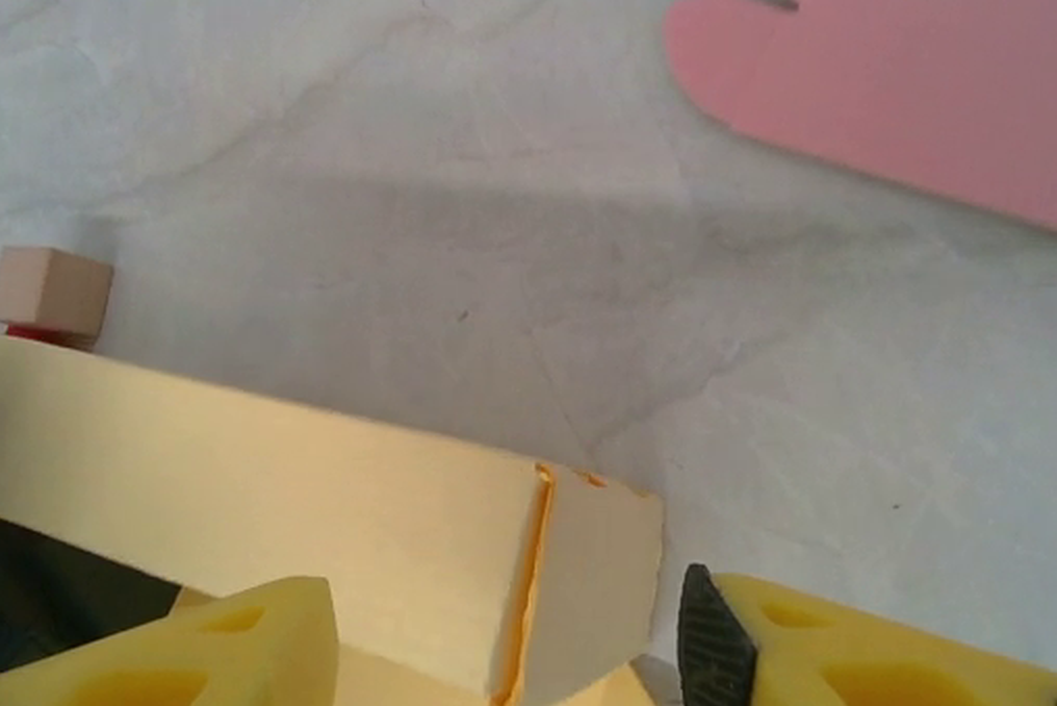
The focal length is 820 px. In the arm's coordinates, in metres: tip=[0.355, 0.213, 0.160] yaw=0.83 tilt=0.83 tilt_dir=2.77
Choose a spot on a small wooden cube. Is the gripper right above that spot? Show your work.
Small wooden cube: at (46, 286)
Spot straight below the gripper: (704, 581)
Error right in the picture ≈ -0.231 m
Error up in the picture ≈ 0.106 m
Picture right, in the arm's axes = (cos(yaw), sin(yaw)) = (cos(0.83), sin(0.83)) = (0.675, 0.738)
Picture up, in the arm's axes = (-sin(yaw), cos(yaw)) = (-0.738, 0.675)
Move = error right · picture right + error up · picture up = -0.231 · (0.675, 0.738) + 0.106 · (-0.738, 0.675) = (-0.234, -0.099) m
Target = tip + move = (0.355, 0.213) + (-0.234, -0.099) = (0.121, 0.114) m
Length of the move = √((-0.234)² + (-0.099)²) = 0.254 m
Lined up (within 0.02 m)? 0.254 ≥ 0.02, so no
